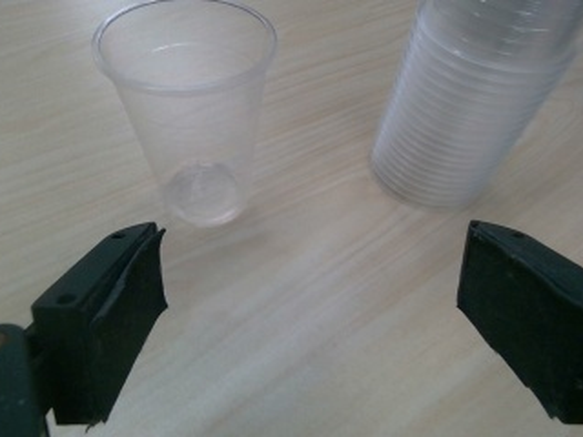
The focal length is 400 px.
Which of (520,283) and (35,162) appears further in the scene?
(35,162)

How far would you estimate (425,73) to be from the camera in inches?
7.16

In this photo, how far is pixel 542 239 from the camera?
230 millimetres

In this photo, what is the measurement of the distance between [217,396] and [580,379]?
13.2cm

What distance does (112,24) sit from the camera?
15.5cm

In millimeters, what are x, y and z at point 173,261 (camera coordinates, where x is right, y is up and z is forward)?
(-60, -22, 198)

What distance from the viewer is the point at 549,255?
0.080 m

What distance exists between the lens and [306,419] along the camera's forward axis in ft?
0.529

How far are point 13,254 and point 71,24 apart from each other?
0.226 meters

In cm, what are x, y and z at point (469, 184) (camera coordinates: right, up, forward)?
(9.6, 1.8, 21.9)

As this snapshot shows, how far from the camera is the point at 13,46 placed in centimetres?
29.5

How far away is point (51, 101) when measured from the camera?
261 millimetres

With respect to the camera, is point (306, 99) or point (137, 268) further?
point (306, 99)

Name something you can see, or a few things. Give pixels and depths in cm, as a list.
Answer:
- single cup (188, 110): 14.7 cm

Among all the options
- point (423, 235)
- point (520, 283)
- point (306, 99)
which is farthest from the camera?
point (306, 99)

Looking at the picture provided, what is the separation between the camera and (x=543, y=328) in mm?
74

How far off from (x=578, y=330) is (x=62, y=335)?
8.4 cm

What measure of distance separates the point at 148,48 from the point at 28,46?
19.9cm
